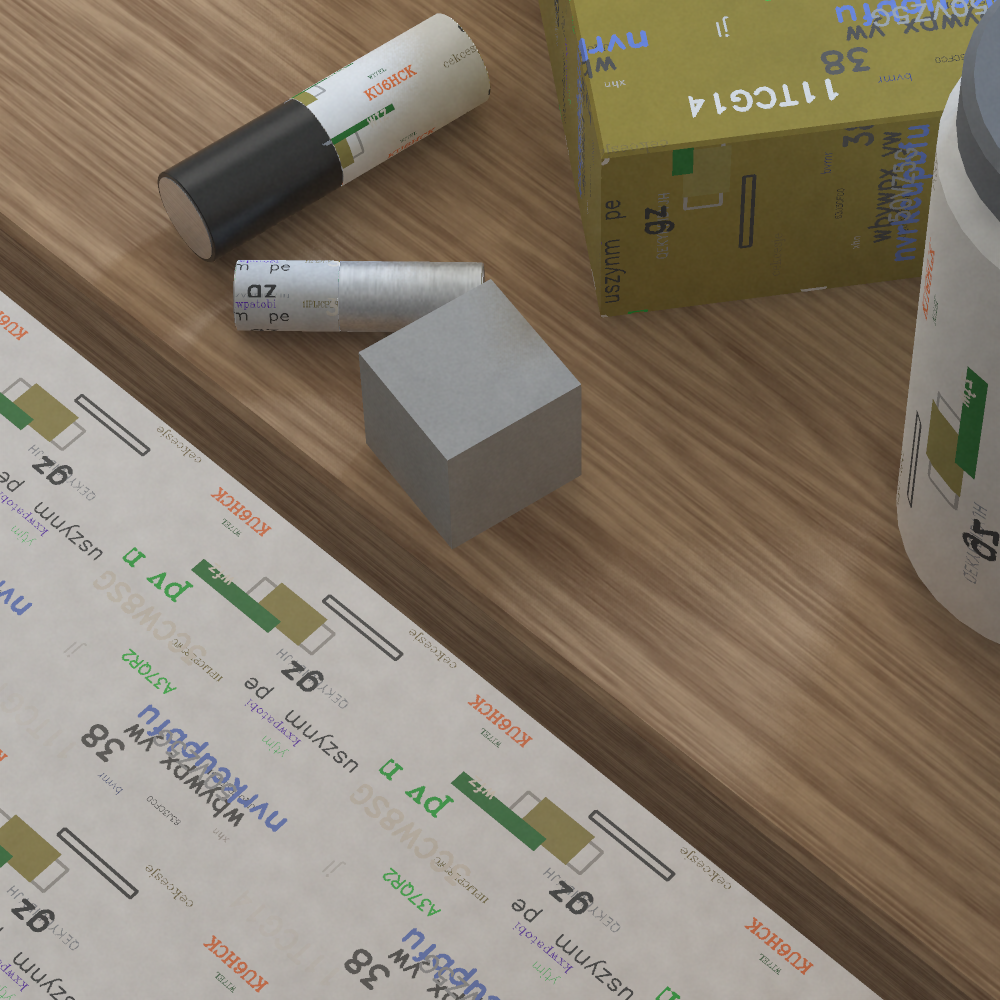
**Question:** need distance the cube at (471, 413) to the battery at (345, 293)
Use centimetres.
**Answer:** 5.2 centimeters

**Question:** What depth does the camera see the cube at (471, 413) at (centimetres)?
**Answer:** 75.3 centimeters

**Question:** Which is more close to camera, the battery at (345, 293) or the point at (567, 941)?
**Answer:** The battery at (345, 293)

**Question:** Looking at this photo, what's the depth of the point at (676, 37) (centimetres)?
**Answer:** 77.6 centimeters

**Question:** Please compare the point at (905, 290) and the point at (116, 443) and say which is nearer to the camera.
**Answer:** The point at (905, 290)

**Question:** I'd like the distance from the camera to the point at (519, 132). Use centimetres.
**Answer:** 83.1 centimeters

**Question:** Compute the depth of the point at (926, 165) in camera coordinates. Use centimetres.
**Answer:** 77.7 centimeters

